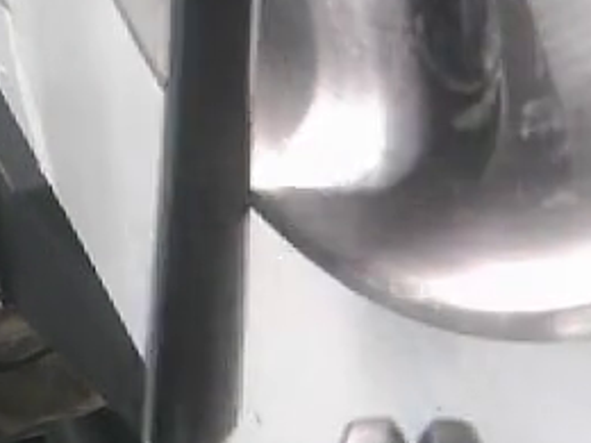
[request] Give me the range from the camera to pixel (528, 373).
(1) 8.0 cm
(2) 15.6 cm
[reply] 2
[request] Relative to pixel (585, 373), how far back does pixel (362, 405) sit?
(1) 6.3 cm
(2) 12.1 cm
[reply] 1
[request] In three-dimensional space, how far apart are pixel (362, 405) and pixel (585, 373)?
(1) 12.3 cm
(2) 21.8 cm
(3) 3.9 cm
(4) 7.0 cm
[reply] 4
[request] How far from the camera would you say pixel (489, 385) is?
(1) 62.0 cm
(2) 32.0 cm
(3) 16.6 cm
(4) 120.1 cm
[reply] 3
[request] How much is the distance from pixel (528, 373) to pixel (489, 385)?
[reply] 1.1 cm.
